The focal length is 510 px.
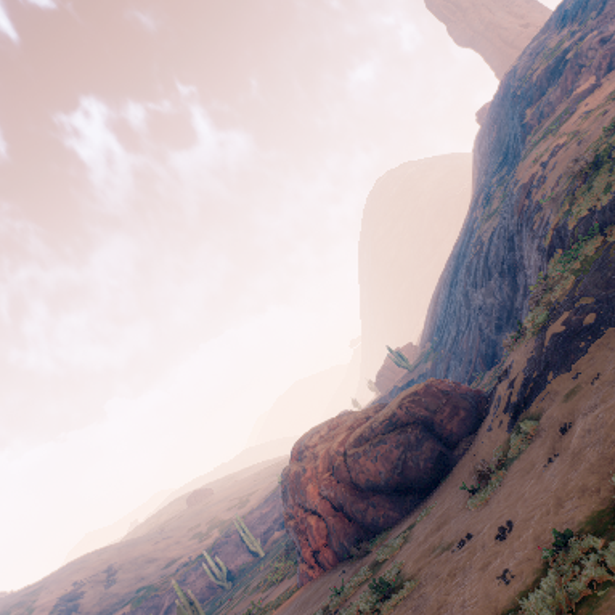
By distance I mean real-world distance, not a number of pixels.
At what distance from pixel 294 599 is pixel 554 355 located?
47.3 ft

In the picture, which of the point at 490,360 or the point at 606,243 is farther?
the point at 490,360

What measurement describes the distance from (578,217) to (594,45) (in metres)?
31.2

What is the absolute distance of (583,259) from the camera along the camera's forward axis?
19299mm

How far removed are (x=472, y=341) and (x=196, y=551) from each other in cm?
4435

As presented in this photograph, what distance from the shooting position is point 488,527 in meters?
12.6

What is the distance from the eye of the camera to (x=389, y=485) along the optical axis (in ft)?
68.3

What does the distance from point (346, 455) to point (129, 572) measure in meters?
58.8

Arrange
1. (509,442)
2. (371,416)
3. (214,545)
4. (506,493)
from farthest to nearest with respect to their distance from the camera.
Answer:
(214,545) → (371,416) → (509,442) → (506,493)

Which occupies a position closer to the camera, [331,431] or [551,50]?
[331,431]

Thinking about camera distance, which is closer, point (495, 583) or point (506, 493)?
point (495, 583)

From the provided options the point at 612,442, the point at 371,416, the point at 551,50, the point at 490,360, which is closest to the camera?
the point at 612,442

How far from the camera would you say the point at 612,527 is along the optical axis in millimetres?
8799

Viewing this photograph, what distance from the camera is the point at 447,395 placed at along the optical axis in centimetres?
2141

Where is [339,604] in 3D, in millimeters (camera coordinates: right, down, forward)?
(894, 8898, 16413)

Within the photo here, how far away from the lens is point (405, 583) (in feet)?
43.8

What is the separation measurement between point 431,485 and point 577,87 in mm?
37090

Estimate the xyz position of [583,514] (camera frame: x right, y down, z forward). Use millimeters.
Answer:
(4841, 3609, 9784)

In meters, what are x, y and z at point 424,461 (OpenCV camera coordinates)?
(4.34, 5.72, 20.28)

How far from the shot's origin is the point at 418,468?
20.4m

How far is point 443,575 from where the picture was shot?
12.0 metres

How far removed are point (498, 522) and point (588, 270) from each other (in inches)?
407

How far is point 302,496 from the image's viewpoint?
23.4m
